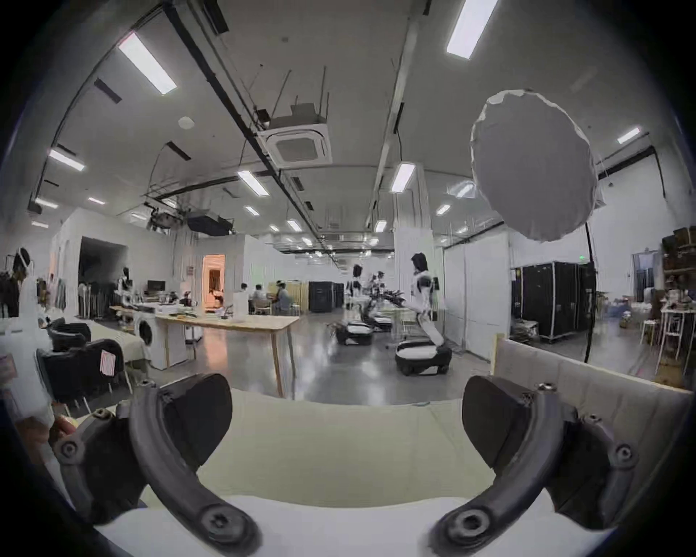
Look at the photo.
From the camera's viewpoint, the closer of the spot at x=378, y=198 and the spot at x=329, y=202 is the spot at x=378, y=198.
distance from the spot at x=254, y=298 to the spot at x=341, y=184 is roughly 5.16 metres
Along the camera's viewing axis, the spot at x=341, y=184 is 7.26 metres out.
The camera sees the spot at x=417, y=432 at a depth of 0.71 metres.
